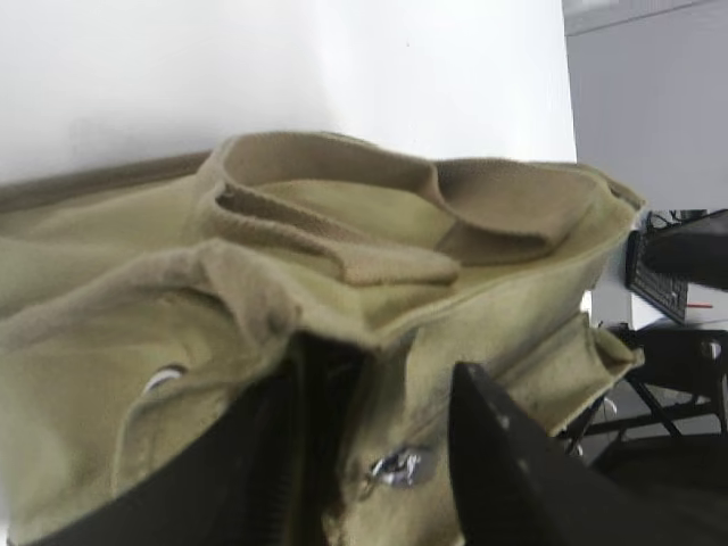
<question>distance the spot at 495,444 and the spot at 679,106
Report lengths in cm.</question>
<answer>100.1cm</answer>
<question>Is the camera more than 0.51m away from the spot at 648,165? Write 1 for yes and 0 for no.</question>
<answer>1</answer>
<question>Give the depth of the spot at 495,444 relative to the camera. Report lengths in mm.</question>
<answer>88mm</answer>
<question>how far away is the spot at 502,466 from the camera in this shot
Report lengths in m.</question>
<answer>0.084m</answer>
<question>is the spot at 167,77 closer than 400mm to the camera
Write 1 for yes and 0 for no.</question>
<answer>1</answer>
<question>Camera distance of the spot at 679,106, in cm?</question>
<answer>91.6cm</answer>
